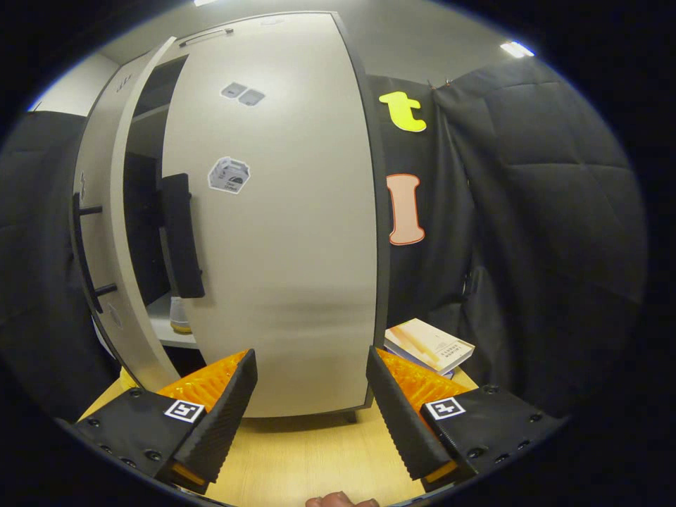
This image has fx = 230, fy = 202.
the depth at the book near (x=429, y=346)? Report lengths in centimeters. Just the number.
57.8

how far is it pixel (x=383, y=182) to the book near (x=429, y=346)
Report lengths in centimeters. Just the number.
56.2

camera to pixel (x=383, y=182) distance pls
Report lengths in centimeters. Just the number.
25.9

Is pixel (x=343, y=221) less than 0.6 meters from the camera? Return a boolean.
True

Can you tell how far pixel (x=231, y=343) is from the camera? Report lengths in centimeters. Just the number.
24.0

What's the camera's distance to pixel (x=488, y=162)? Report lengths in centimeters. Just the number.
67.2

